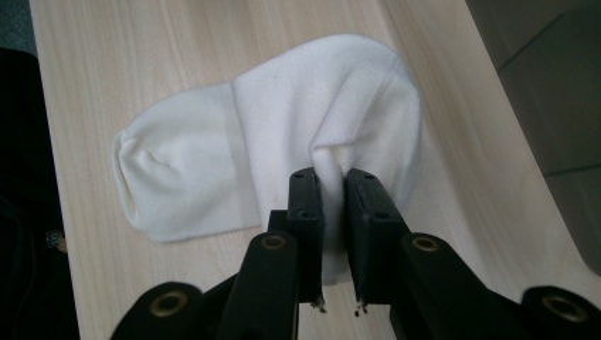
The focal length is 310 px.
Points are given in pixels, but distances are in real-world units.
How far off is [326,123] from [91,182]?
14.8 centimetres

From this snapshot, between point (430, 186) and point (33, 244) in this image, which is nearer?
point (430, 186)

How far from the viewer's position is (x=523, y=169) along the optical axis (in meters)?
0.16

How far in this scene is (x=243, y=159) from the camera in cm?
16.2

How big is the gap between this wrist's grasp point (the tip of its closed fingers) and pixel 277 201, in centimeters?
1.8

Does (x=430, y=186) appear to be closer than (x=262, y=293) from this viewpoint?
No

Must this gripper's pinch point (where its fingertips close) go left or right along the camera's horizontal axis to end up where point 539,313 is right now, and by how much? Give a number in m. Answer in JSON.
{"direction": "right", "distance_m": 0.031}

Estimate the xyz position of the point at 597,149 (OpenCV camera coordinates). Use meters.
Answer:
(0.116, -0.008, 0.119)

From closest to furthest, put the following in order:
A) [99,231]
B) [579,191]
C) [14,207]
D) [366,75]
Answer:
[366,75] < [579,191] < [99,231] < [14,207]

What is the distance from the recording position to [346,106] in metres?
0.10

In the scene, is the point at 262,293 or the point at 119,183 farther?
the point at 119,183

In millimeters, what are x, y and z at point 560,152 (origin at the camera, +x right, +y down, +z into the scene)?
(118, -8, 138)

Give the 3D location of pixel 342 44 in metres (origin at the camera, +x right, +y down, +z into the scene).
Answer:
(0.014, -0.041, 0.101)

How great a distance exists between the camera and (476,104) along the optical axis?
16.3 centimetres

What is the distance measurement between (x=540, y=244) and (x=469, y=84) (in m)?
0.09

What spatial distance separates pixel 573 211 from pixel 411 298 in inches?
5.27

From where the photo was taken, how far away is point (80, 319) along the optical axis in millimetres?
161

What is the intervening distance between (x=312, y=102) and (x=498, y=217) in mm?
118

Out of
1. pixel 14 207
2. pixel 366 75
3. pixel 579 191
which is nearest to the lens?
pixel 366 75

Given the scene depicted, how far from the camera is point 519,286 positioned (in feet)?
0.49

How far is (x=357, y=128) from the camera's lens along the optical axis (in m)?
0.10

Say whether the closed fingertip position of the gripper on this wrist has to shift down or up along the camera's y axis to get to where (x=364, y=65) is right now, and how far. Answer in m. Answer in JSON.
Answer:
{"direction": "up", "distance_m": 0.040}

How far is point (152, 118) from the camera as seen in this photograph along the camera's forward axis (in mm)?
161

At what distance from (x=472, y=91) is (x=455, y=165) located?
0.04m

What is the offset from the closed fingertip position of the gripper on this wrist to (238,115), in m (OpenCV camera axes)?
(-0.032, -0.027, 0.005)

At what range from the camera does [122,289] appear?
162mm

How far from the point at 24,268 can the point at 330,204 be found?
281 millimetres
